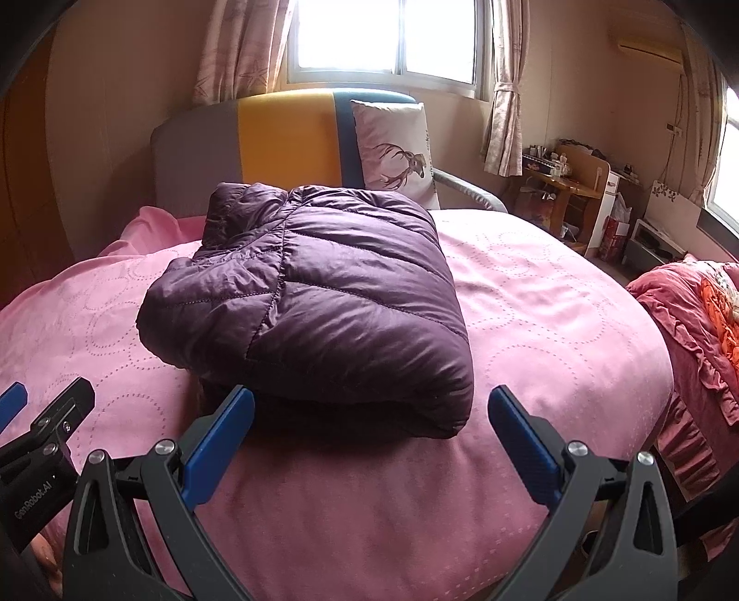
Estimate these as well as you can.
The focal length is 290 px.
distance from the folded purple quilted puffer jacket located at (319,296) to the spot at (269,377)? about 5.5cm
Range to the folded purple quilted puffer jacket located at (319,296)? about 16.6cm
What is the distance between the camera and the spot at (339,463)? about 18.1cm
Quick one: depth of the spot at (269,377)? about 14.3cm
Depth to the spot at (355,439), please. about 19.5cm
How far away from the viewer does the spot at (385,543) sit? about 13.5cm
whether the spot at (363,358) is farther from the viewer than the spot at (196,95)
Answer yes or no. no
